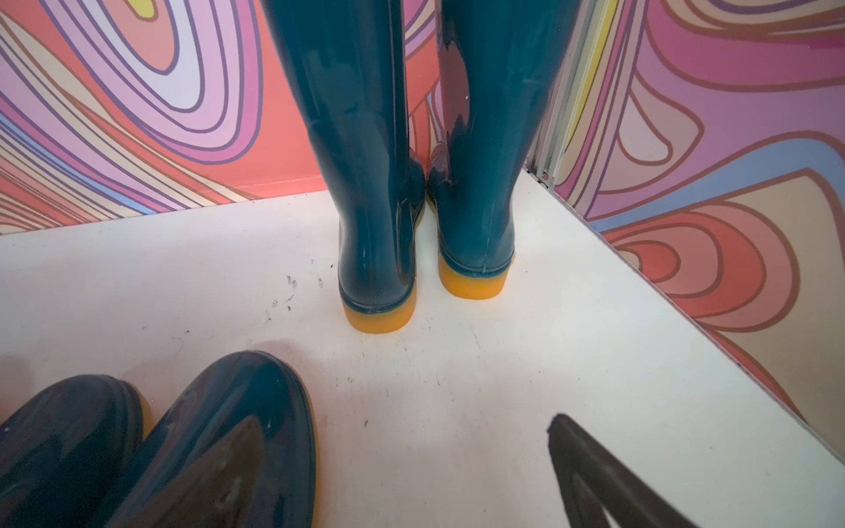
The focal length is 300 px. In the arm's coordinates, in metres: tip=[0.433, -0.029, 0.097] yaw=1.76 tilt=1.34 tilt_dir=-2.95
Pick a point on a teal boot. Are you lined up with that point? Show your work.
Teal boot: pixel (71, 437)
Where the gripper would land if lowered straight down: (412, 509)
Offset right in the image ≈ -0.166 m
Offset up in the image ≈ 0.019 m
Image right, in the arm's axes = (cos(yaw), sin(yaw)) = (cos(1.76), sin(1.76)) = (-0.188, 0.982)
Image up, in the arm's axes = (-sin(yaw), cos(yaw)) = (-0.982, -0.188)
Move = offset right * image right + offset up * image up = -0.166 * (-0.188, 0.982) + 0.019 * (-0.982, -0.188) = (0.013, -0.167) m
Goal = tip + move = (0.433, -0.029) + (0.013, -0.167) = (0.446, -0.196) m
Distance to move = sqrt(0.013^2 + (-0.167)^2) = 0.168 m
Lined up (within 0.02 m)? 0.168 >= 0.02, so no
